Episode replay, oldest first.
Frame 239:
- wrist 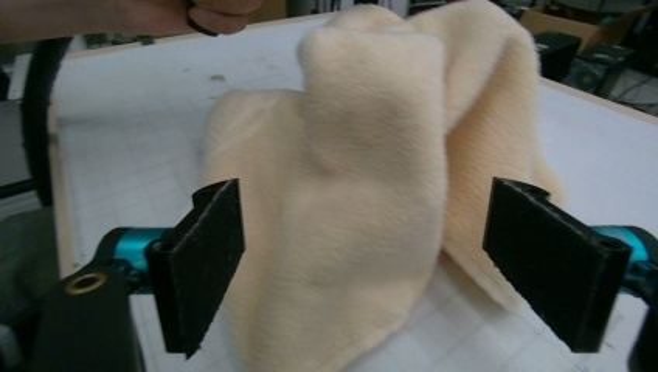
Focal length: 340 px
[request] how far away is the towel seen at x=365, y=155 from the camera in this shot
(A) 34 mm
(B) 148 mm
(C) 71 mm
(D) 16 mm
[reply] (B)
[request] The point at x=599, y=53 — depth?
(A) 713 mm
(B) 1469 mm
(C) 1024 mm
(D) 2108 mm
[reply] (B)
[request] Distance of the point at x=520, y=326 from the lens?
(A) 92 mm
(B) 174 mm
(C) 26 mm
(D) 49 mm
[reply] (B)
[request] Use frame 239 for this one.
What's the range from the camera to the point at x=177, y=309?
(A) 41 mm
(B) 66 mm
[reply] (B)
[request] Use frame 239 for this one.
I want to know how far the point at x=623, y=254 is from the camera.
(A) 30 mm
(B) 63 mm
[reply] (B)
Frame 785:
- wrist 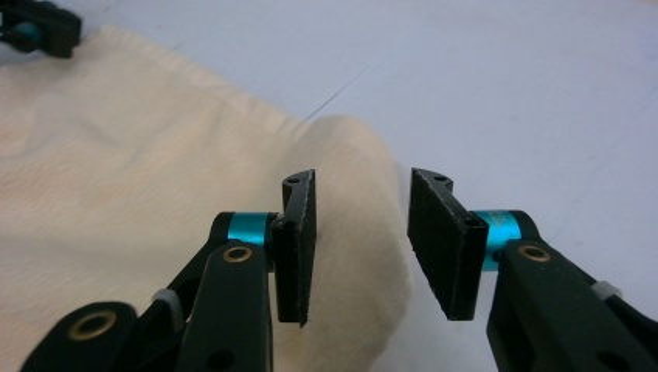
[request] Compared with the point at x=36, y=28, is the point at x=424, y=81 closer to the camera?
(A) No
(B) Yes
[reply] (B)
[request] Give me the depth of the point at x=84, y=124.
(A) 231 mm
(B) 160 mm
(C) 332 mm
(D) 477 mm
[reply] (A)
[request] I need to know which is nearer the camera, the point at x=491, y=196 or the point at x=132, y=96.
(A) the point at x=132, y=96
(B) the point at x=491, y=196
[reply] (B)
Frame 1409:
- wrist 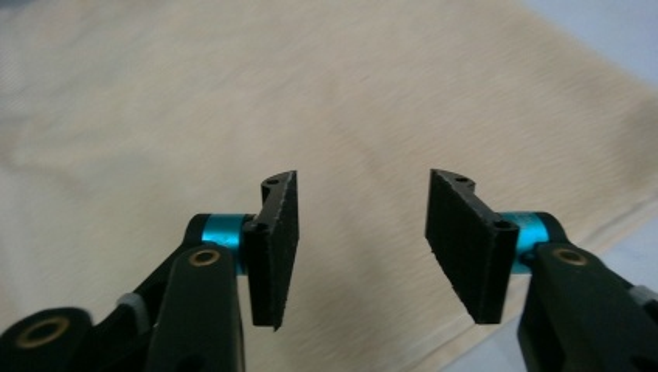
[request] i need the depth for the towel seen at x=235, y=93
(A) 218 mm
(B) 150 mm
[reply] (A)
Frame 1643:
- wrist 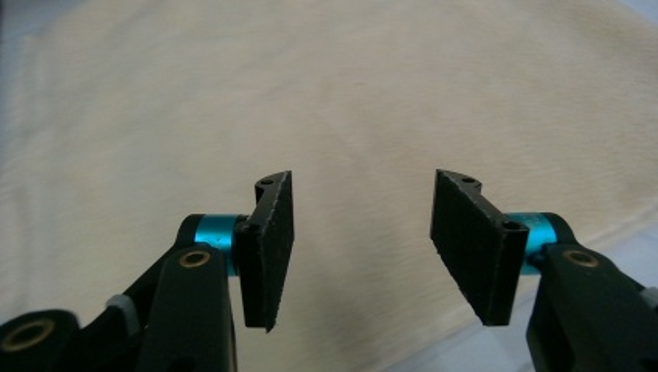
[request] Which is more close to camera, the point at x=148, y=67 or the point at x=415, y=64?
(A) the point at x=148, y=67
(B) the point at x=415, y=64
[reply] (B)
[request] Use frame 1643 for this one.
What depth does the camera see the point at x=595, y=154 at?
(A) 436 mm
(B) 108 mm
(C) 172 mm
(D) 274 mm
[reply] (C)
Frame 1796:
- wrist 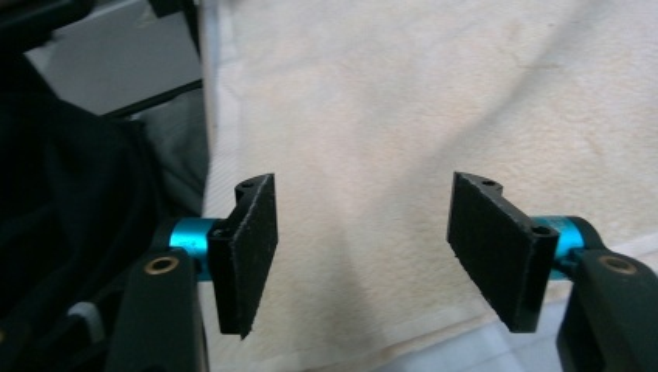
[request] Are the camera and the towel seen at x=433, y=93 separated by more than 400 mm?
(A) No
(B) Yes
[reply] (A)
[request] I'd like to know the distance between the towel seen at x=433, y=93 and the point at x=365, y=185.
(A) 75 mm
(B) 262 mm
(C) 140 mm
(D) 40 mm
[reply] (A)
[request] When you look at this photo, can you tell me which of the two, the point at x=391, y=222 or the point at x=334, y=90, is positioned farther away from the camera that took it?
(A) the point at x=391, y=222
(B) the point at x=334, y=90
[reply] (B)
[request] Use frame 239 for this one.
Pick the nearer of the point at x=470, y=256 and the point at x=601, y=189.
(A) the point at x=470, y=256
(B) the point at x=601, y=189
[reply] (A)
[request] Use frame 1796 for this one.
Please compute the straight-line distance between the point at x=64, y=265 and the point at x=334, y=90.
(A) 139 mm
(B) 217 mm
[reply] (B)
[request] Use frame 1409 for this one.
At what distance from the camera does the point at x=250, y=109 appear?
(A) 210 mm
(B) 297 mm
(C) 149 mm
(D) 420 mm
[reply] (A)
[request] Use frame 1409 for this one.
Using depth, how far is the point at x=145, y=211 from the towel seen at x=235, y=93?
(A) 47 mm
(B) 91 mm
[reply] (B)
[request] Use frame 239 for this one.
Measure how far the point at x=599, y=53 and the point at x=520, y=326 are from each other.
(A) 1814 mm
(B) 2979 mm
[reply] (A)
